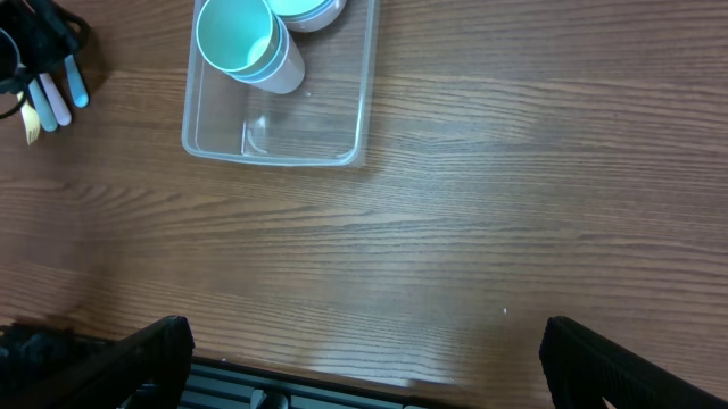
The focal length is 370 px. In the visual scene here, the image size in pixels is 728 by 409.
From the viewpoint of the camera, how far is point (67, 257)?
509 mm

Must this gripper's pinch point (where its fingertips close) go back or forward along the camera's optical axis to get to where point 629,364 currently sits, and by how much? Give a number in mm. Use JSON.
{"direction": "back", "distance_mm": 29}

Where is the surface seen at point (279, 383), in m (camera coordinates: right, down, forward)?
(-0.097, 0.214, 0.435)

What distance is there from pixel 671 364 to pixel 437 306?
234 millimetres

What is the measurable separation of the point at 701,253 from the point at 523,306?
17.8 centimetres

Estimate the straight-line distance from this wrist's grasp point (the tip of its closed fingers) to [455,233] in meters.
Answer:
0.334

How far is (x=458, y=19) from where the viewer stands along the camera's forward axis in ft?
1.383

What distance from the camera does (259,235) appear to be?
17.95 inches

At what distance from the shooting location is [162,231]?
0.482 metres

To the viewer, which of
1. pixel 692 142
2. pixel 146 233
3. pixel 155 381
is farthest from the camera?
pixel 146 233

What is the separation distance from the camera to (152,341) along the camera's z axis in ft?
0.262

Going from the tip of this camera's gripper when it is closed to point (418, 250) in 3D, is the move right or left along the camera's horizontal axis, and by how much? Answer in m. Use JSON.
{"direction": "right", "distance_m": 0.065}

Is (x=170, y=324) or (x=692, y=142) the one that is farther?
(x=692, y=142)

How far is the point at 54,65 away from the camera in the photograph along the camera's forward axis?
1.454ft

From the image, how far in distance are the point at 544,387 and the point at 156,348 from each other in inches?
16.55

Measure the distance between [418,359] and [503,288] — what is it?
0.406 ft

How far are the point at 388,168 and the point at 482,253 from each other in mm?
142

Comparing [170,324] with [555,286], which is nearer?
[170,324]

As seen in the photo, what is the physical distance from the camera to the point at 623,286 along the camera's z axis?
377mm

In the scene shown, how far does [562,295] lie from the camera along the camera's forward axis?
38.8cm

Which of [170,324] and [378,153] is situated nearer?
[170,324]

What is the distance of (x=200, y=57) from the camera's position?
1.245 feet

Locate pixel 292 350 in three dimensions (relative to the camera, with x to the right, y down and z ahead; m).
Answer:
(-0.081, 0.177, 0.440)

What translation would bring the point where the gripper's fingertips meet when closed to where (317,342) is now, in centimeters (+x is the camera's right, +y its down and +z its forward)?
(-5.0, 13.0, 34.0)

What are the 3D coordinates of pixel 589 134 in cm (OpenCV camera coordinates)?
(24.4, -7.3, 39.0)

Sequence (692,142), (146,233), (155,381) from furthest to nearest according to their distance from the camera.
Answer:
(146,233), (692,142), (155,381)
